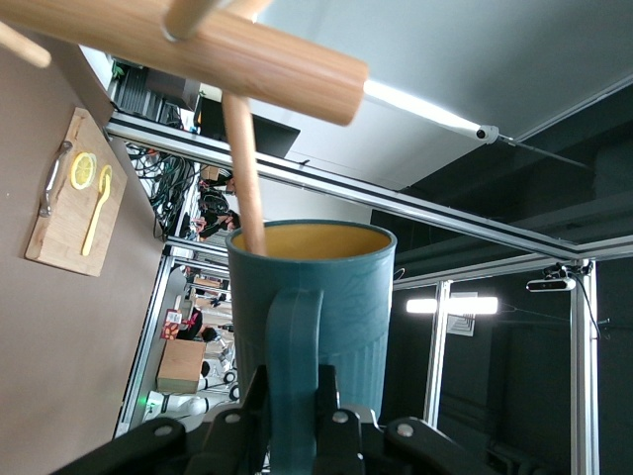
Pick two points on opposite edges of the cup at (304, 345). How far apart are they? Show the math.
Physical size ~ 6.6 cm
Edge pixels: (236, 351), (386, 340)
Size in the image = sqrt((386 - 236)**2 + (351 - 340)**2) = 150 px
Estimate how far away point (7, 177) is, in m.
0.452
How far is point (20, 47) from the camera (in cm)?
17.8
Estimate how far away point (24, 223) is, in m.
0.512
